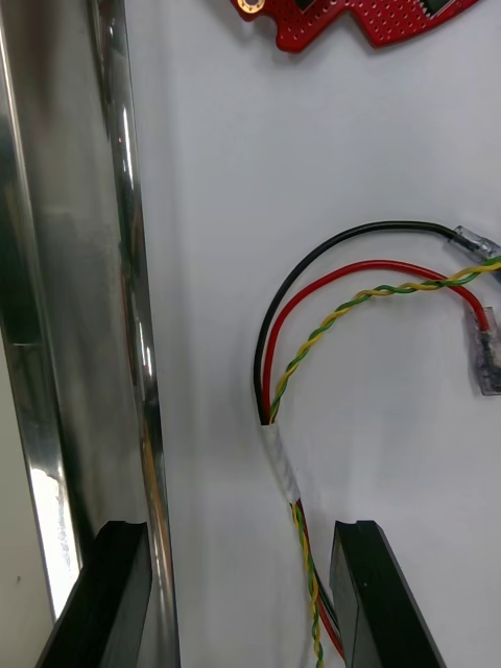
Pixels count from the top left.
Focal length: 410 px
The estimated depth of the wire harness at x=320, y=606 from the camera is 12 cm.
